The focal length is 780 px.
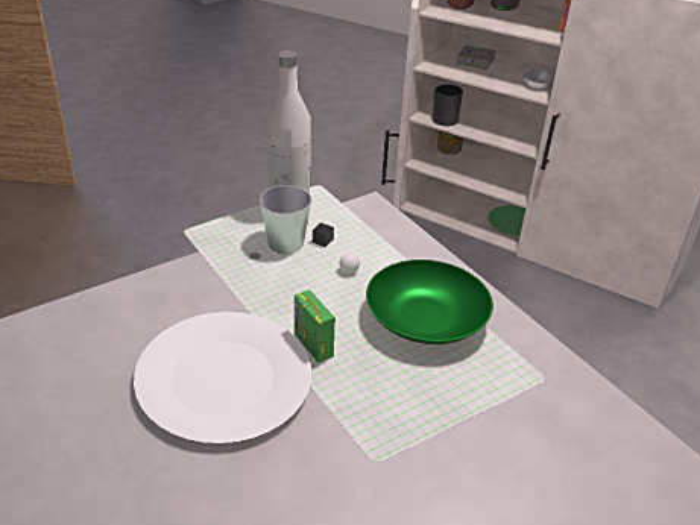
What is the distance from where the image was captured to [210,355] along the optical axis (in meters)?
1.12

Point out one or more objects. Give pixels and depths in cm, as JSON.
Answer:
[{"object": "box", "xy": [315, 325], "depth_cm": 109.6}, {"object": "cup", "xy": [286, 226], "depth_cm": 128.1}, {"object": "plate", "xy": [222, 377], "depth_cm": 109.4}, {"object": "bowl", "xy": [428, 301], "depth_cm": 124.4}]

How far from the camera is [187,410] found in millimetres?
1040

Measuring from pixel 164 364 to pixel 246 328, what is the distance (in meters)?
0.14

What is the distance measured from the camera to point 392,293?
124.2 centimetres

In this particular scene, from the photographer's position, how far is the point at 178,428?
39.56 inches

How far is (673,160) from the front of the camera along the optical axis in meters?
1.97

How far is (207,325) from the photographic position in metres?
1.16

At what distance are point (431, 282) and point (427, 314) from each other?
0.214ft

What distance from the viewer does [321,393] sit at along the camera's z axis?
1087 millimetres

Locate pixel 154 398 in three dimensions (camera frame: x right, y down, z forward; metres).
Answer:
(-0.266, 0.186, 1.045)

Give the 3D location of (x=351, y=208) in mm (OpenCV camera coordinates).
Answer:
(1, -98, 1442)

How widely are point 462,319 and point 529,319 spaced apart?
101 mm

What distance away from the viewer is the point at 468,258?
2.35m

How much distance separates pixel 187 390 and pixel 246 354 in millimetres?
107
